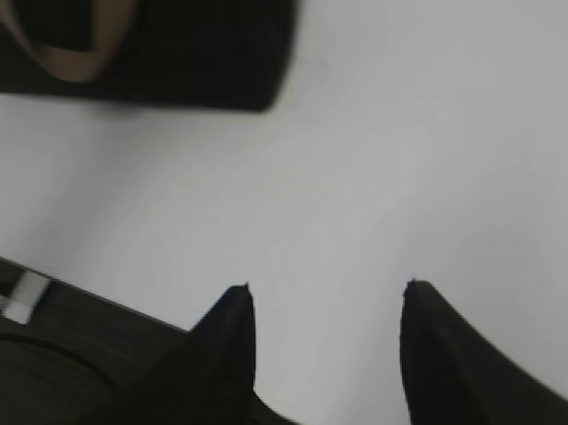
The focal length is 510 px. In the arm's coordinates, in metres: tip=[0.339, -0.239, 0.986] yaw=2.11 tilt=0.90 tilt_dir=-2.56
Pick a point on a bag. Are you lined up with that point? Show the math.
Bag: pixel (188, 52)
Going straight down, the gripper lands at: (343, 418)
Gap right in the picture ≈ -0.098 m
Gap up in the picture ≈ 0.230 m
Picture right, in the arm's axes = (cos(yaw), sin(yaw)) = (cos(2.11), sin(2.11)) = (-0.513, 0.858)
Picture up, in the arm's axes = (-sin(yaw), cos(yaw)) = (-0.858, -0.513)
Move = gap right * picture right + gap up * picture up = -0.098 * (-0.513, 0.858) + 0.230 * (-0.858, -0.513) = (-0.147, -0.202) m
Goal = tip + move = (0.339, -0.239) + (-0.147, -0.202) = (0.192, -0.441) m
Distance to move = sqrt((-0.147)^2 + (-0.202)^2) = 0.250 m
Lined up (within 0.02 m)? 0.250 >= 0.02, so no
